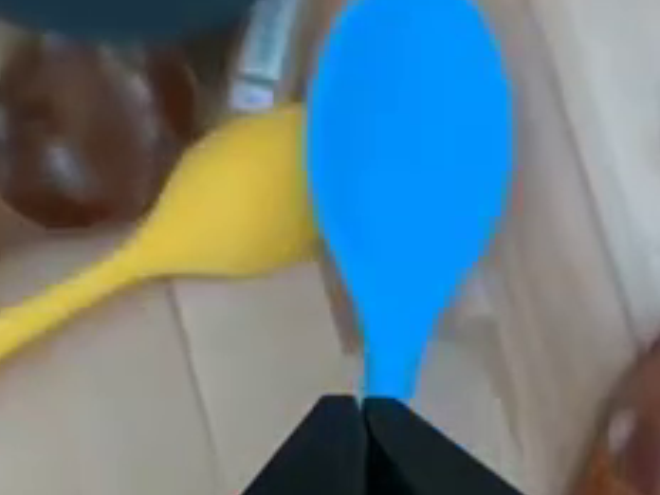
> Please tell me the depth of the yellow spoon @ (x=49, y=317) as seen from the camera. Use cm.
about 27 centimeters
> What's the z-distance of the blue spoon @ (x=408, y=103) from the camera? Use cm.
about 25 centimeters
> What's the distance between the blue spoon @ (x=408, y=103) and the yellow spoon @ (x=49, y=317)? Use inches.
about 5 inches
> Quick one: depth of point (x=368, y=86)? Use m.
about 0.25 meters
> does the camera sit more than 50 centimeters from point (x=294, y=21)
no
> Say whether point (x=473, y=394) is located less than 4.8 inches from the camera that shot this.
no
